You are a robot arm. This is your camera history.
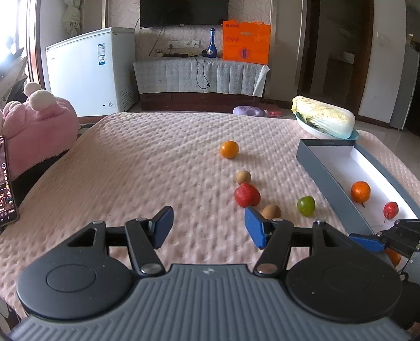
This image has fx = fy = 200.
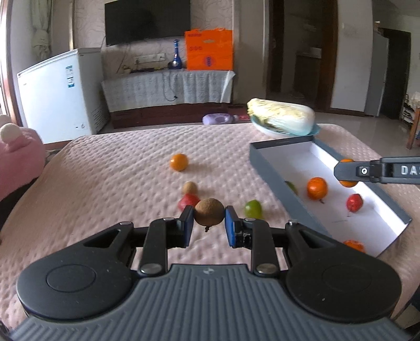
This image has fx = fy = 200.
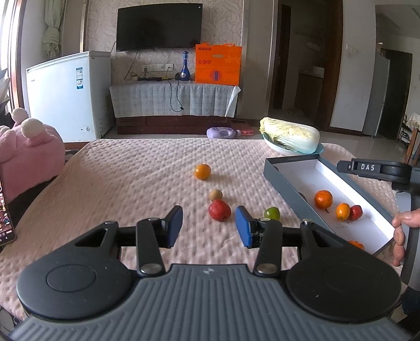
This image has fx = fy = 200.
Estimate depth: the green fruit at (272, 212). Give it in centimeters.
30.3
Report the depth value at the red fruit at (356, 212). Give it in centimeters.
28.8
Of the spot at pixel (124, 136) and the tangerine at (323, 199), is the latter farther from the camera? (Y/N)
N
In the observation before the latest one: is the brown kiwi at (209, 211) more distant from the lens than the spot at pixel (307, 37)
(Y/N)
N
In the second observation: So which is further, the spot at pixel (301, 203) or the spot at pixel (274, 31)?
spot at pixel (274, 31)
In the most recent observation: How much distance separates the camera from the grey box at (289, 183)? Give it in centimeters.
34.3
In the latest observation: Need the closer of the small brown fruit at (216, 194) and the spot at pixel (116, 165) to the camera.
small brown fruit at (216, 194)
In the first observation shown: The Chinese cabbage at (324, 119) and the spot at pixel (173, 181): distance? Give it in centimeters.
42.2
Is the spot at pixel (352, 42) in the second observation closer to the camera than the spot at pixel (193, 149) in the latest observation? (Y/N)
N
